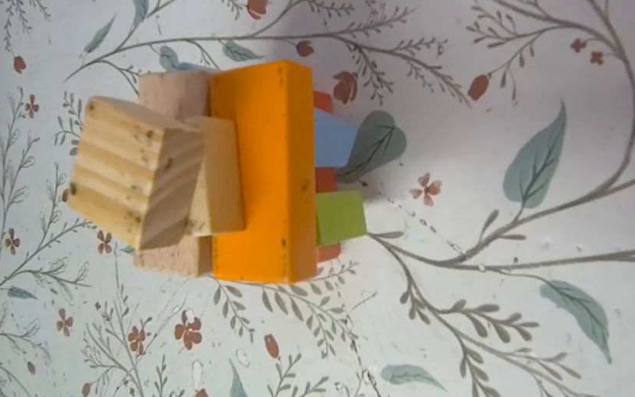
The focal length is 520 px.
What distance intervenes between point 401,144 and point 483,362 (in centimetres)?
7.7

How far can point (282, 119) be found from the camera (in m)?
0.14

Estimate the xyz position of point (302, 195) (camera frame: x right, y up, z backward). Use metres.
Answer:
(-0.003, 0.001, -0.148)

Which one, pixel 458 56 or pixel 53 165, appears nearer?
pixel 458 56

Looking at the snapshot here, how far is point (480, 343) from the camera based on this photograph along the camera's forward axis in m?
0.17

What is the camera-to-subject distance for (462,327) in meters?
0.18

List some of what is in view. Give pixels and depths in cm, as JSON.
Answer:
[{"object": "top block", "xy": [134, 170], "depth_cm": 13.1}]

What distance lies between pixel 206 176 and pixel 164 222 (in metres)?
0.01

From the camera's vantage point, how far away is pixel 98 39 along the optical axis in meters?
0.28

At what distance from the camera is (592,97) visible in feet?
0.49

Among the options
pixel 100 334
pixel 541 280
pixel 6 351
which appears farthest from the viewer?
pixel 6 351

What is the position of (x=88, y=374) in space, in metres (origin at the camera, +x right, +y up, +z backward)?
(-0.119, -0.087, -0.292)

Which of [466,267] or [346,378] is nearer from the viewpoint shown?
[466,267]

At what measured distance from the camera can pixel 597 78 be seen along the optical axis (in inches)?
5.90

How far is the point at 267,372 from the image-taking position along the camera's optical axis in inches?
8.89

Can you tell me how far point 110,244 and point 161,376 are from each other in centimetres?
6.8

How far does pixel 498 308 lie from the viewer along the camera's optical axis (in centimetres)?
17.0
